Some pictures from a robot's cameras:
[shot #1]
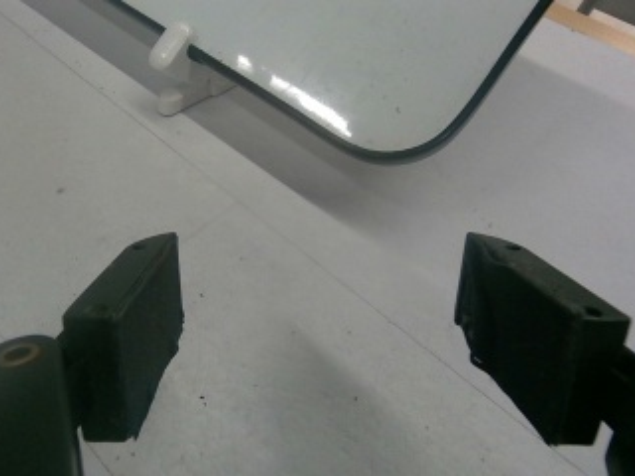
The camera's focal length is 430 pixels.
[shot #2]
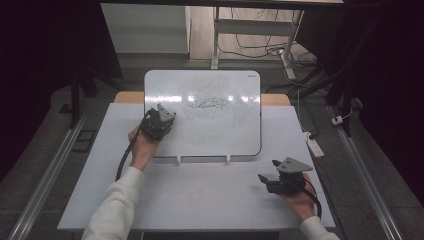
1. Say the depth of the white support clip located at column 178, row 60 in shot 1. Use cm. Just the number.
17.6
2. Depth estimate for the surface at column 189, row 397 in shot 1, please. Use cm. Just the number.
12.6
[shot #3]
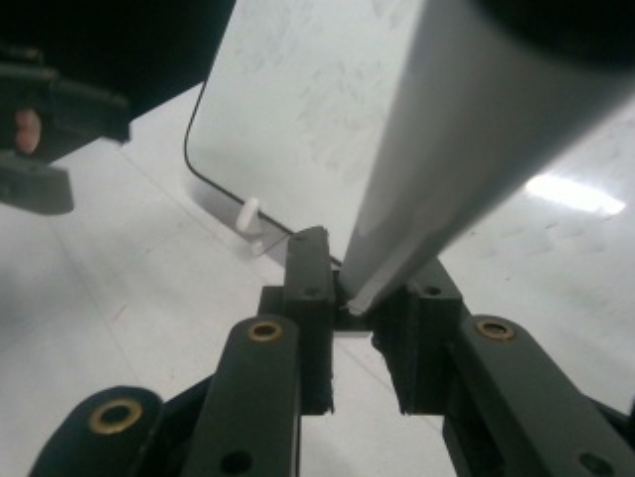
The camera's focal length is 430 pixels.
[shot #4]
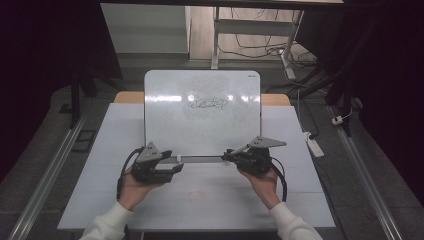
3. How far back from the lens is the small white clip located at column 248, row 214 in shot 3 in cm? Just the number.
27.2
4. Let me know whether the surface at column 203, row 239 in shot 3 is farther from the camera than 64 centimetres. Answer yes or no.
No.
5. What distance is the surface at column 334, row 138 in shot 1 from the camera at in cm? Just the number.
16.3
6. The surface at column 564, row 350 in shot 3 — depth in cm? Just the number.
15.3
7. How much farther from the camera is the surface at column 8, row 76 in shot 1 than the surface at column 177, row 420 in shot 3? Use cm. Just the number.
12.9
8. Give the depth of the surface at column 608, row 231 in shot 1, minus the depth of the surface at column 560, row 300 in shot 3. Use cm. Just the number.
5.2
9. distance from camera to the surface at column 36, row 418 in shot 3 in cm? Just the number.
23.8
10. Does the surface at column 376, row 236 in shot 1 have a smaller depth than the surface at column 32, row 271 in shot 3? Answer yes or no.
Yes.
